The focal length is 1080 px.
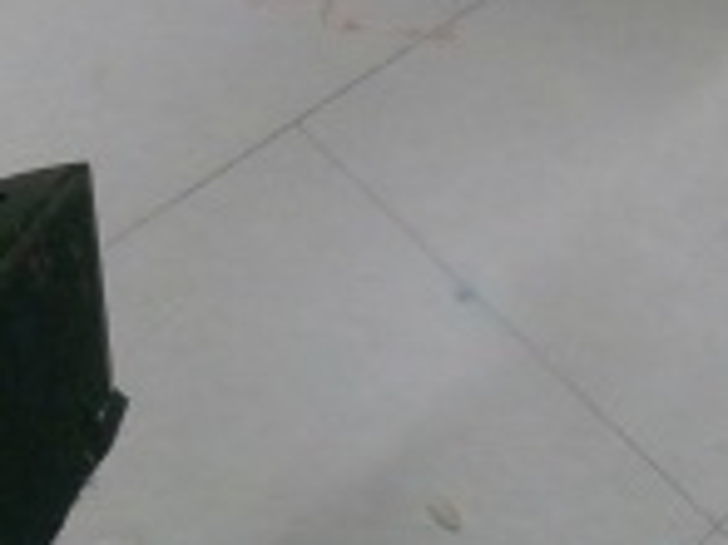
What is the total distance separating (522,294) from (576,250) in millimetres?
12

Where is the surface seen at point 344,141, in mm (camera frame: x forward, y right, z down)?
(179, -3, -21)

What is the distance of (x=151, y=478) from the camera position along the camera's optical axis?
0.148 m

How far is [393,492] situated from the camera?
14.7 cm

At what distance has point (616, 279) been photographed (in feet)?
0.542

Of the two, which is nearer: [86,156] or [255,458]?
[255,458]

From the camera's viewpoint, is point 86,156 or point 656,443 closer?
point 656,443

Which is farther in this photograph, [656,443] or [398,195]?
[398,195]

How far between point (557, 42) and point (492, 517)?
89 mm

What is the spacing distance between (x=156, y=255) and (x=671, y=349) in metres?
0.079

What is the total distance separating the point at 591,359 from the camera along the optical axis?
158 millimetres

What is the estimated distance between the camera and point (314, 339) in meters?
0.160

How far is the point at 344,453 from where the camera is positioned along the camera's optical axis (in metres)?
0.150

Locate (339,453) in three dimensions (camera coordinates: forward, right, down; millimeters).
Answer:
(150, -3, 25)

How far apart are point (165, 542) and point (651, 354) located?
75 millimetres

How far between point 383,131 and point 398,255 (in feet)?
0.080

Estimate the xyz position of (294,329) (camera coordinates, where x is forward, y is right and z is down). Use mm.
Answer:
(161, -10, 9)

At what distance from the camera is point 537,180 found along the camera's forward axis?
0.175 metres

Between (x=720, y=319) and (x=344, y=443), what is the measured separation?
60mm

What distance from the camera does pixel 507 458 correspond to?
150 mm

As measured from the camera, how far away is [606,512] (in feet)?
0.476
